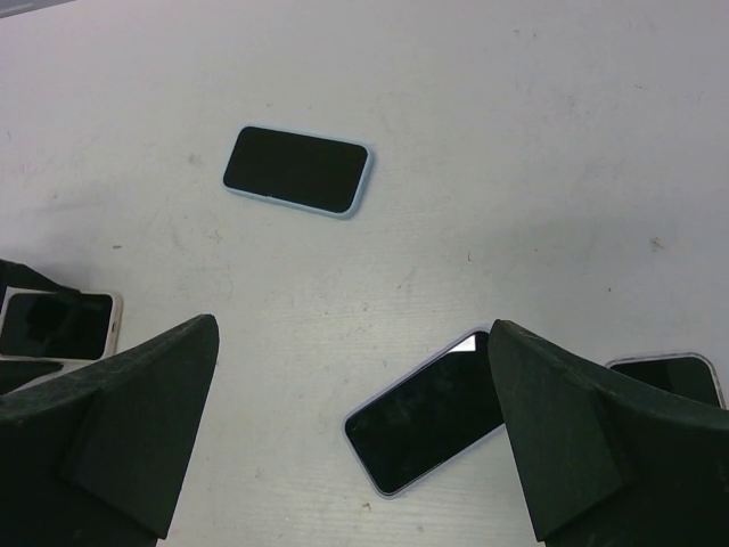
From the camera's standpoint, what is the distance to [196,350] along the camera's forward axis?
12.9 cm

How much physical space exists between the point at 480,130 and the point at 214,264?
0.287m

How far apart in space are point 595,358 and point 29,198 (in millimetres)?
640

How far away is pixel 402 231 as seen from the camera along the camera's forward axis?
40.7 centimetres

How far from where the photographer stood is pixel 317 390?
396mm

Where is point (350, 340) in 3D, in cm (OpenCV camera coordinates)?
(-1.0, 6.0, 39.8)

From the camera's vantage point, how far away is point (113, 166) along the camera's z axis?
1.697 ft

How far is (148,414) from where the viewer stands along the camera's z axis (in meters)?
0.100

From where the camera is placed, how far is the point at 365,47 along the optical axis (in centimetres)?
46.0

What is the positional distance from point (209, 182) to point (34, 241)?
238mm

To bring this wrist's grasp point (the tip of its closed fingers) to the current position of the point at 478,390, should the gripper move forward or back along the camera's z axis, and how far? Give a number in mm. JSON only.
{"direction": "forward", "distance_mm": 202}

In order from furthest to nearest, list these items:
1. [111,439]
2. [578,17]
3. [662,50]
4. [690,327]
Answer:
[578,17]
[662,50]
[690,327]
[111,439]

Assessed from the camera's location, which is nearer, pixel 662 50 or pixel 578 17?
pixel 662 50

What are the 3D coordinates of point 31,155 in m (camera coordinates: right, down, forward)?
(-0.417, -0.147, 0.558)

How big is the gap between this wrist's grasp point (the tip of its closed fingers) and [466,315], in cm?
24.5

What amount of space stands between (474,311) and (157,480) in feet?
1.000

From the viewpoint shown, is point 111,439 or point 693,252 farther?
point 693,252

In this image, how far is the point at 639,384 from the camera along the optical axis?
0.089m

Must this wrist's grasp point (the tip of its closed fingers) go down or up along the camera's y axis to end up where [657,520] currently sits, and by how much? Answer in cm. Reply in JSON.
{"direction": "down", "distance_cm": 2.0}

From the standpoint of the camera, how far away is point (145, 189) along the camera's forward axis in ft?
1.630

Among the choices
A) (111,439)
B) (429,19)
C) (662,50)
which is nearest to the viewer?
(111,439)

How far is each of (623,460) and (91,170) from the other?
599mm

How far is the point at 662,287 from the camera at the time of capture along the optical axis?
13.43 inches

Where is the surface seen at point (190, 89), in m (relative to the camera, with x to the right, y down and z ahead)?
(-0.197, -0.209, 0.511)

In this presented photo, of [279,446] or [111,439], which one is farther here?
[279,446]

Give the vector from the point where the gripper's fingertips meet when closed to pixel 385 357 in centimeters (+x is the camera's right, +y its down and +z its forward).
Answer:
(2.3, 5.5, 23.7)

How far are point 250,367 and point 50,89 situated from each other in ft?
1.547
